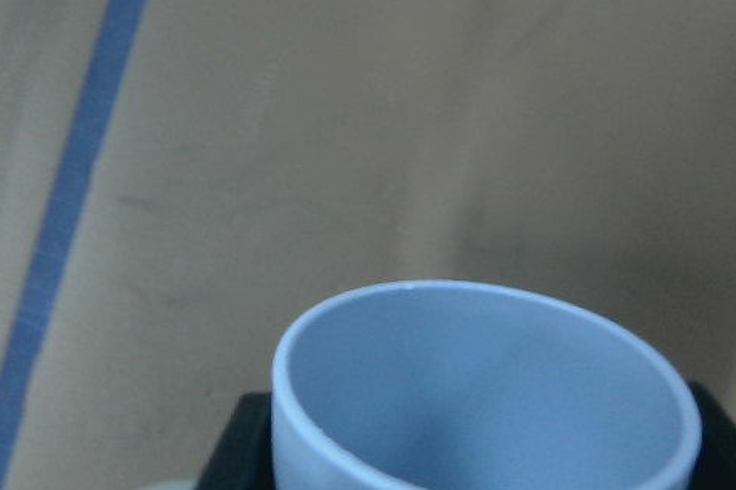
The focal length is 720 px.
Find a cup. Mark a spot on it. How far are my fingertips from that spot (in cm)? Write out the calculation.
Where the fingertips would meet: pixel (467, 412), depth ≈ 16.0 cm
Cup: pixel (436, 399), depth ≈ 16.8 cm
Ahead = object depth − fingertip depth = 16.8 − 16.0 = 0.8 cm
Right of the fingertips ≈ -0.7 cm
Down from the fingertips ≈ 0.0 cm
Straight-line distance = √(ahead² + right² + down²) = √(0.8² + (-0.7)² + 0.0²) = 1.1 cm
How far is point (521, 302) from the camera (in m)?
0.17
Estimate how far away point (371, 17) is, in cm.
20.7
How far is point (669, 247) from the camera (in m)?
0.22
